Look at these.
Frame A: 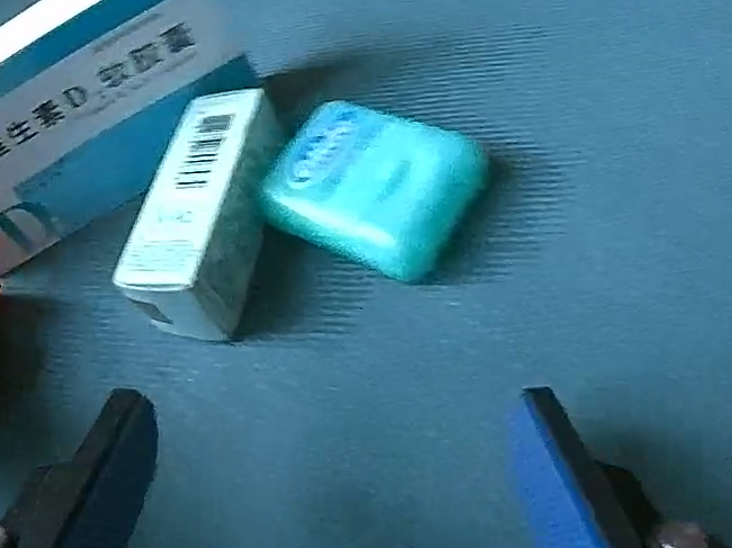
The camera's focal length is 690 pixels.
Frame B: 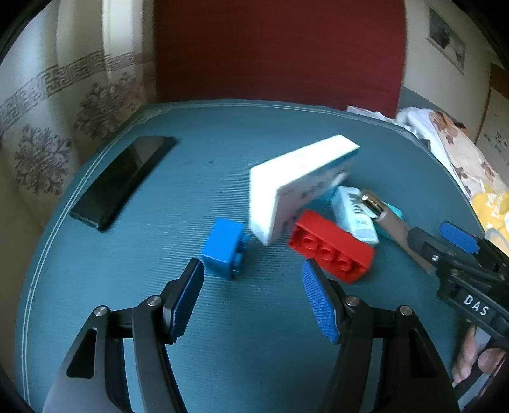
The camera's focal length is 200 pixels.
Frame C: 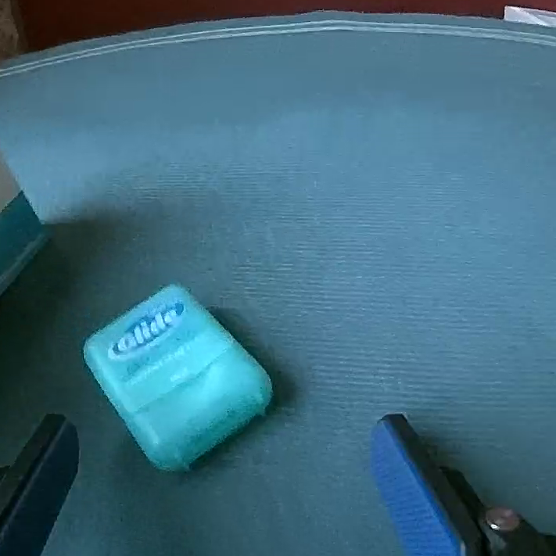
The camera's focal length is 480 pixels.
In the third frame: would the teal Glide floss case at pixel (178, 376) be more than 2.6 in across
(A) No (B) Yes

A

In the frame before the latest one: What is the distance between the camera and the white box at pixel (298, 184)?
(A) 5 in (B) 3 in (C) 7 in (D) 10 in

A

